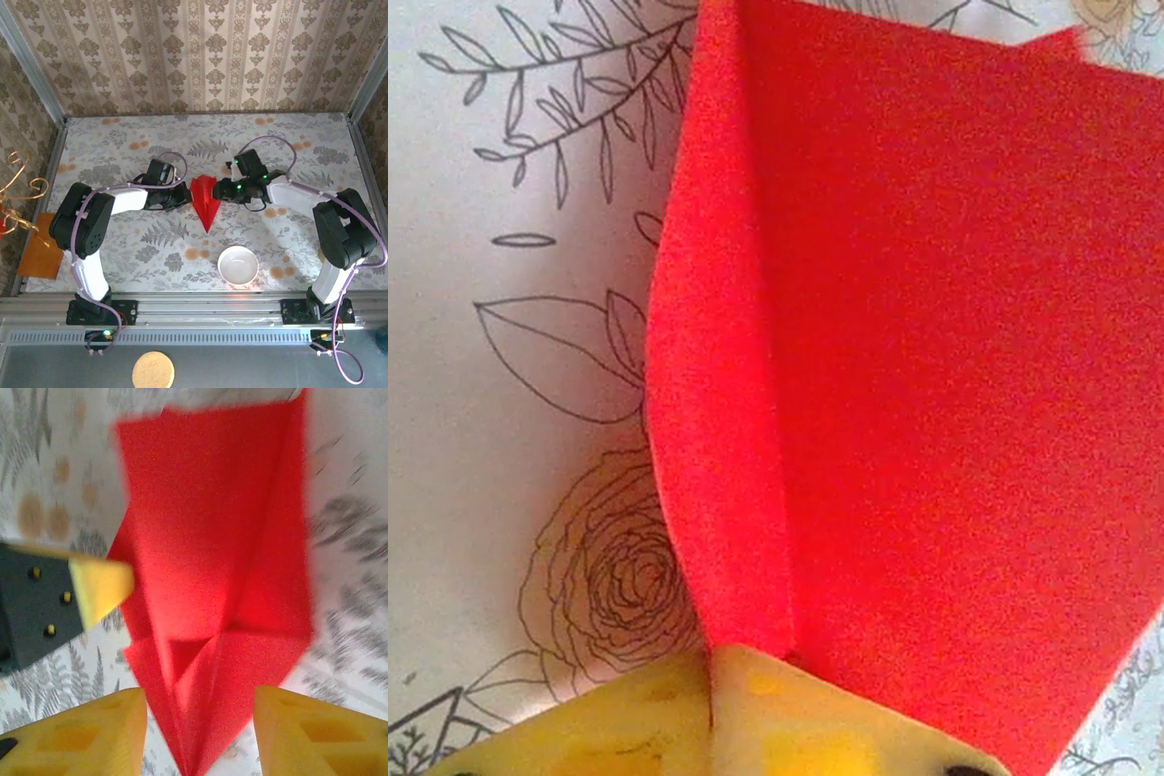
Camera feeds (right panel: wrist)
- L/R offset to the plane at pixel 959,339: Right: 3 cm.
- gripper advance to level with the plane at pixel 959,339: 2 cm.
